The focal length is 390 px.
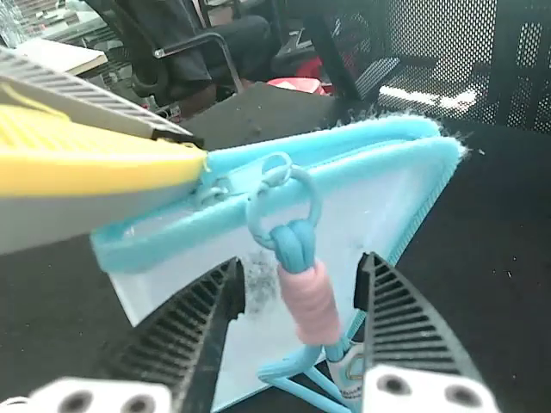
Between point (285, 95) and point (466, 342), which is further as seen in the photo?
point (285, 95)

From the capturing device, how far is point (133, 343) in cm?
9.1

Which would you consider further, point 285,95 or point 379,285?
point 285,95

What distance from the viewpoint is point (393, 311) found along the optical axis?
9.8 centimetres

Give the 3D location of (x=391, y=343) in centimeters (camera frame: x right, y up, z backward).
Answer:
(2.5, -3.1, -8.9)

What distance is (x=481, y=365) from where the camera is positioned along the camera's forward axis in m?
0.246

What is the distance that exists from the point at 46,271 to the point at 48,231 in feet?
1.297

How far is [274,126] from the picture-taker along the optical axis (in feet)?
1.756

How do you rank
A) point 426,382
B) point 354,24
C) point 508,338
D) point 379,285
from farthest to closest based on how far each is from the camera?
1. point 354,24
2. point 508,338
3. point 379,285
4. point 426,382

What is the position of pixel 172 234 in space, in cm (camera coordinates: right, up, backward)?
(-3.0, -0.8, -10.5)

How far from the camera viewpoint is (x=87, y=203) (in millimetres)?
79

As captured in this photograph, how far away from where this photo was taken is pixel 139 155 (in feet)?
0.281

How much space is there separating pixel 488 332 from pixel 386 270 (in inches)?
7.58

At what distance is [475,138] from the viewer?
41.6 centimetres

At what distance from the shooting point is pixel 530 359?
9.53 inches

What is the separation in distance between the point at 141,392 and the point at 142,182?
1.70 inches

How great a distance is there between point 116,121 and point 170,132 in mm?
13

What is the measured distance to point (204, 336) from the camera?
0.309ft

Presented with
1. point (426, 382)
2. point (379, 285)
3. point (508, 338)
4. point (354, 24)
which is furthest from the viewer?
point (354, 24)

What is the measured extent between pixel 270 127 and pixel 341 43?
141 mm

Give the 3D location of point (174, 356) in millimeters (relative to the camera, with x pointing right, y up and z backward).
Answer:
(-25, -34, -89)

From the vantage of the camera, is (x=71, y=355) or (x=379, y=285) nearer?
(x=379, y=285)

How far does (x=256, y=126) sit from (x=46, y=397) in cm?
49.8
